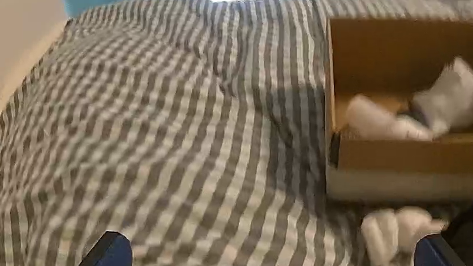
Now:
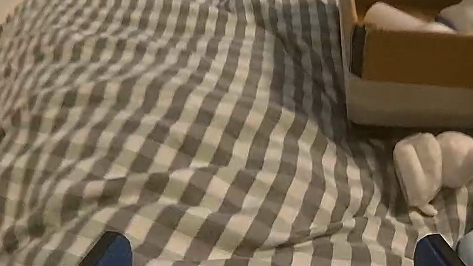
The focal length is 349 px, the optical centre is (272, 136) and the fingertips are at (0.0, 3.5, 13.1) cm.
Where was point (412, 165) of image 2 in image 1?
[375, 237]
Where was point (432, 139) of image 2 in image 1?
[391, 216]
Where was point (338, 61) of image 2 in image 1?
[321, 143]
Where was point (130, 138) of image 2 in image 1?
[163, 214]
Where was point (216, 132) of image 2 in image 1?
[227, 211]
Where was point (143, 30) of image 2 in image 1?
[160, 111]
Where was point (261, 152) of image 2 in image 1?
[259, 226]
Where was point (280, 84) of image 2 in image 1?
[274, 168]
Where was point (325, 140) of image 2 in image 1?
[308, 215]
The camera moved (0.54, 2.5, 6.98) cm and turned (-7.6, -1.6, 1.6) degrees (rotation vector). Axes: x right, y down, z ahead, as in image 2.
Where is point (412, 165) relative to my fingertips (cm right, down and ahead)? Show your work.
Match in image 1: (375, 237)
Lens distortion: too large to triangulate
Estimated depth ≈ 20.6 cm
Right of the camera ≈ 8.8 cm
Down from the camera ≈ 1.8 cm
Offset = (right, down, depth) - fingertips = (8.8, 1.8, 20.6) - (0.0, 3.5, 13.1) = (8.8, -1.7, 7.5) cm
Between the fingers? no
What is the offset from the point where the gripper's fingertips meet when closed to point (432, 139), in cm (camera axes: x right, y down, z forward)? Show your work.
Match in image 1: (391, 216)
Lens distortion: too large to triangulate
Estimated depth ≈ 20.9 cm
Right of the camera ≈ 10.3 cm
Down from the camera ≈ 0.2 cm
Offset = (right, down, depth) - fingertips = (10.3, 0.2, 20.9) - (0.0, 3.5, 13.1) = (10.3, -3.3, 7.8) cm
Between the fingers? no
